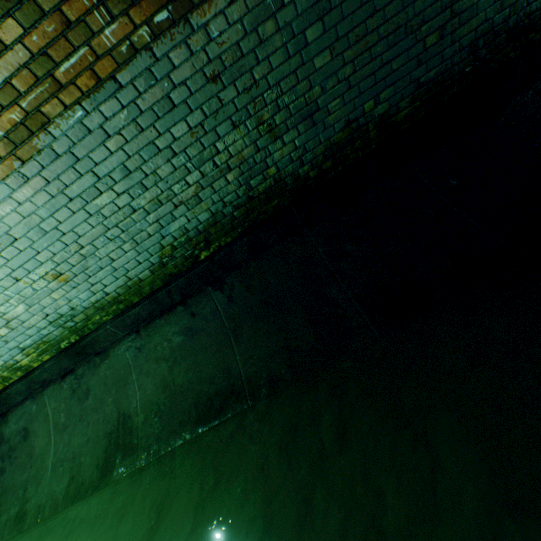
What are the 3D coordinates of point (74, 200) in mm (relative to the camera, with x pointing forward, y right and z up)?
(2291, -1657, 591)

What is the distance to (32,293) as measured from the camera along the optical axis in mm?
2723

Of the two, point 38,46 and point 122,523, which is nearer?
point 38,46

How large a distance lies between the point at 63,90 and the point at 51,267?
1.59 m

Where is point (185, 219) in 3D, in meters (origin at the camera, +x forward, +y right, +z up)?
(2.69, -0.84, 0.51)

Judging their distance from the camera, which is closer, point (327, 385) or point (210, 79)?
point (210, 79)

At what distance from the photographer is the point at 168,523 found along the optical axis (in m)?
2.23

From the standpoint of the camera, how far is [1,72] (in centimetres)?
169

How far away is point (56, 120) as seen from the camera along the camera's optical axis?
1919 millimetres

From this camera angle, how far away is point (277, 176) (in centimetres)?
268

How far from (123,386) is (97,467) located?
2.49 feet

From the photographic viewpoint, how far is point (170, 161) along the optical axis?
2.31m

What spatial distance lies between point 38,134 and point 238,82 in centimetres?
151

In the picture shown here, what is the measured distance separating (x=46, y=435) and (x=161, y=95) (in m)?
3.94

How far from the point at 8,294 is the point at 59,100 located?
1969 millimetres

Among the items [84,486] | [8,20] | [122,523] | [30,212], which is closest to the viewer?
[8,20]

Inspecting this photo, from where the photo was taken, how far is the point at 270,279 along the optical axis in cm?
290

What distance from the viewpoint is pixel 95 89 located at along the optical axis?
1.87 m

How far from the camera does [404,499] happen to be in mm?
1681

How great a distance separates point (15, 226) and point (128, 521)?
276 cm

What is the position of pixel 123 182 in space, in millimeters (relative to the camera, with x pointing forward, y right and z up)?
(2311, -1253, 755)

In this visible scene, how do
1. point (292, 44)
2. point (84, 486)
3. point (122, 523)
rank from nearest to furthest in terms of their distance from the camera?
point (292, 44) → point (122, 523) → point (84, 486)

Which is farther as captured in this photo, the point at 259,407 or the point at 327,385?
the point at 259,407
